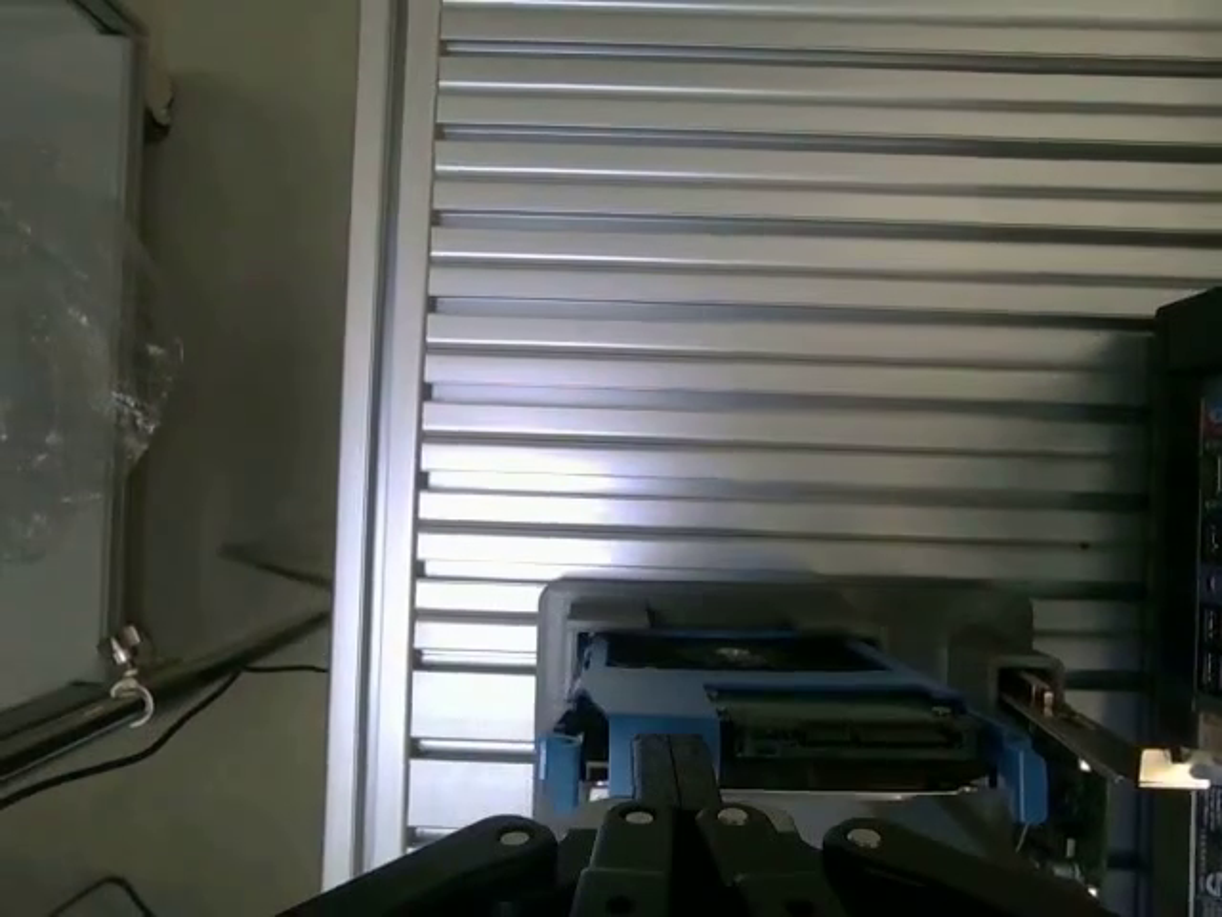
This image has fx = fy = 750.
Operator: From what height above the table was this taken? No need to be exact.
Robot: It's 34 centimetres up.
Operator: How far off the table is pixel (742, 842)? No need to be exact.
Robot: Its height is 23 centimetres.
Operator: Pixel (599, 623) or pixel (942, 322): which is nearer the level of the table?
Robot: Pixel (942, 322) is lower.
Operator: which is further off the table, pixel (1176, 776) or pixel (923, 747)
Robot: It's pixel (923, 747).
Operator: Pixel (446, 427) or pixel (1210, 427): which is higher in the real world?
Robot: It's pixel (1210, 427).
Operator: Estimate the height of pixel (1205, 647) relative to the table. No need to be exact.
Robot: It's 2 centimetres up.
